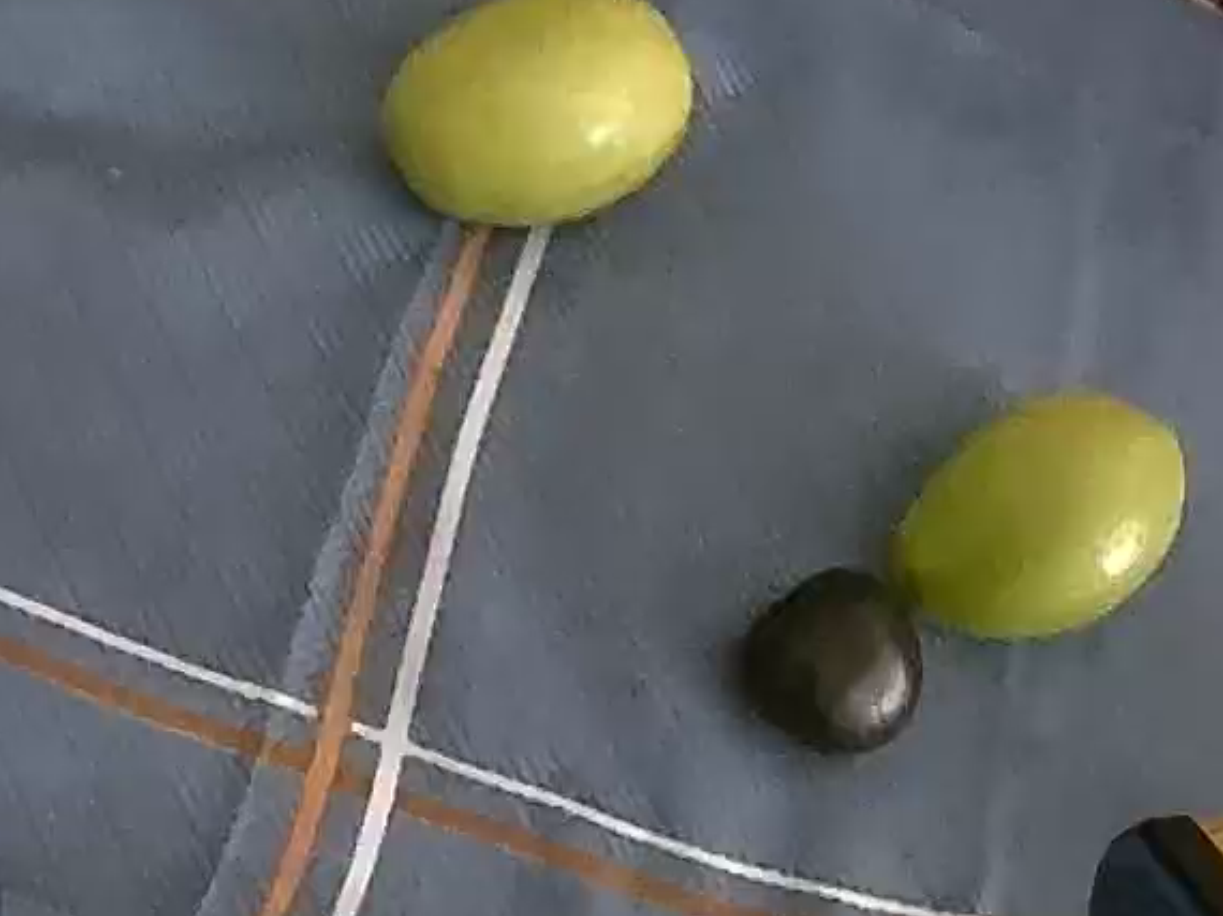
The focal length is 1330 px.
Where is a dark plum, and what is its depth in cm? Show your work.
Location: (829, 663)
Edges: (830, 569), (830, 754)
Size in pixels = 754 − 569 = 185 px
Real size ≈ 2.9 cm
Depth = focal length × real size / size in pixels = 1330 × 2.9 / 185 = 20.8 cm
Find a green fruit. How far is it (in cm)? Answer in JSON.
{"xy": [1037, 520], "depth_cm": 19.5}
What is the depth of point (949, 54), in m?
0.257
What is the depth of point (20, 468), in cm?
19.8
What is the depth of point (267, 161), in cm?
22.3
